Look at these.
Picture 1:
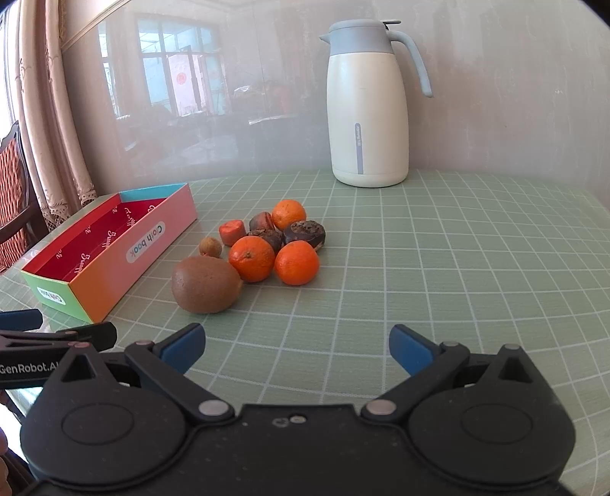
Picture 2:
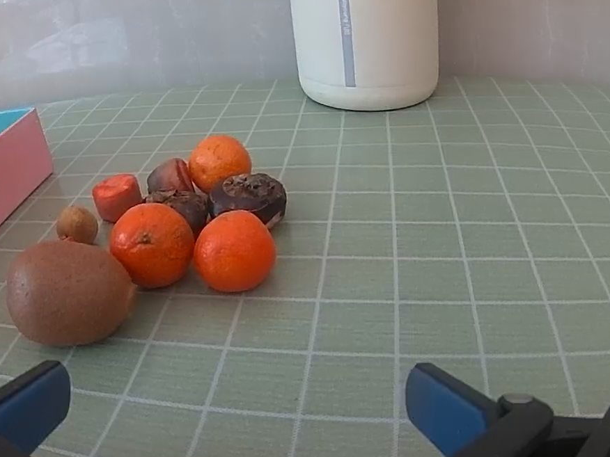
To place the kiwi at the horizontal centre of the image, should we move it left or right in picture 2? right
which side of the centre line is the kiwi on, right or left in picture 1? left
